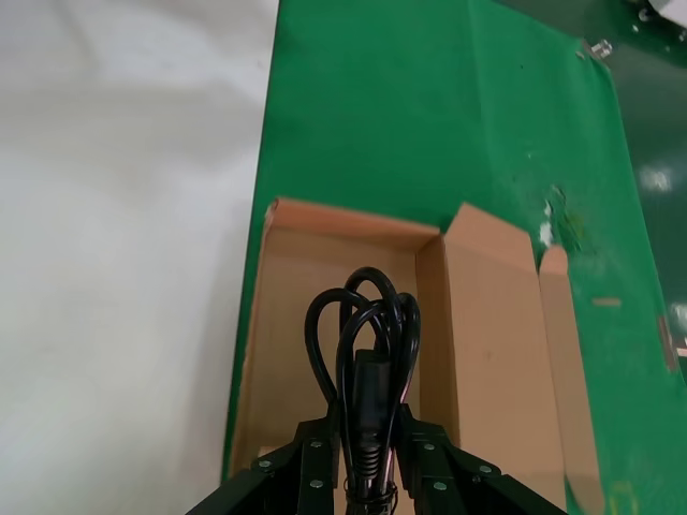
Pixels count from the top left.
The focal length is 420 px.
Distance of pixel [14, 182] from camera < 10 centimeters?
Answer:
no
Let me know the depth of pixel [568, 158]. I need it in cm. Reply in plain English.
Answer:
The distance between the lens and pixel [568, 158] is 63.2 centimeters.
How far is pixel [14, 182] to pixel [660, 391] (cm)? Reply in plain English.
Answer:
The distance from pixel [14, 182] to pixel [660, 391] is 75.3 centimeters.
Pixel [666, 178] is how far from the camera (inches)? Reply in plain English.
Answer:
Measured from the camera, pixel [666, 178] is 76.2 inches away.
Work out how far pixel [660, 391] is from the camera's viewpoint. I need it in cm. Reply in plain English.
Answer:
From the lens, pixel [660, 391] is about 54.0 centimeters away.
